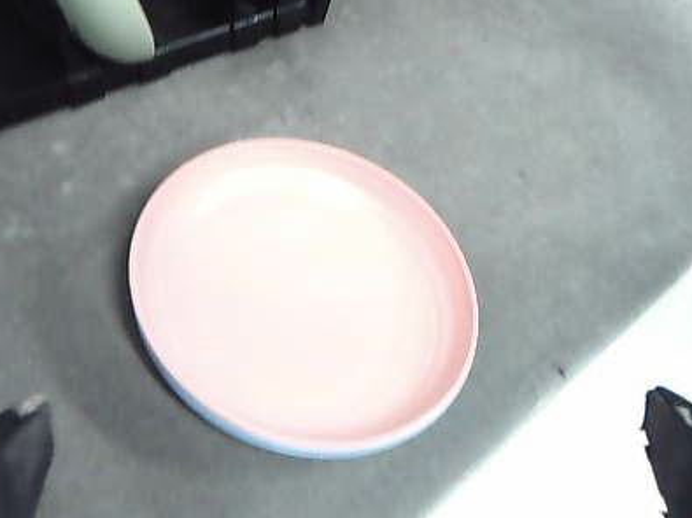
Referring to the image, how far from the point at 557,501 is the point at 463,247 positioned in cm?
17.1

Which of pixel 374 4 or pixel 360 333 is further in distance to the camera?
pixel 374 4

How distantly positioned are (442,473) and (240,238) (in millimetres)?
179

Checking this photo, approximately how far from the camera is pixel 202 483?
40.3cm

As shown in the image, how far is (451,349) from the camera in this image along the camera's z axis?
18.47 inches

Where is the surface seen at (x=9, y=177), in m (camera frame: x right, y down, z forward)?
(-0.197, -0.048, 0.468)

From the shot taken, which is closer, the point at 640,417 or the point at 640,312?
the point at 640,417

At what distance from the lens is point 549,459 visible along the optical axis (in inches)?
18.86

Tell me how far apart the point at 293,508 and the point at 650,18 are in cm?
61.0

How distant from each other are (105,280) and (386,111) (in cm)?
25.2

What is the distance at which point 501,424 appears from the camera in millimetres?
473

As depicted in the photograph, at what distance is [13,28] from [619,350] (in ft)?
1.496

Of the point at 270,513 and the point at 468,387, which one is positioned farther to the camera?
the point at 468,387

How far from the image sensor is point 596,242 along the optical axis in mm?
580

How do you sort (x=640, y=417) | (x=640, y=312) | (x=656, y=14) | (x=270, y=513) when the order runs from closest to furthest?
(x=270, y=513)
(x=640, y=417)
(x=640, y=312)
(x=656, y=14)

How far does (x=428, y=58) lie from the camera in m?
0.642

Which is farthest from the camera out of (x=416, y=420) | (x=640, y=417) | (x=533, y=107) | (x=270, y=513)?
(x=533, y=107)

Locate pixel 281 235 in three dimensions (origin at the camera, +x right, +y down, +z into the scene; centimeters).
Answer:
(-4.0, -1.5, 49.3)

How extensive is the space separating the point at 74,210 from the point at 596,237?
0.362m

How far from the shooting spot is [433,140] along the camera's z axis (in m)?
0.592

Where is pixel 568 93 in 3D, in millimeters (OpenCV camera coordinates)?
(189, -141, 670)

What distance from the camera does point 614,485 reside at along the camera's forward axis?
48.2cm

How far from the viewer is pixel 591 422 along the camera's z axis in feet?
1.651
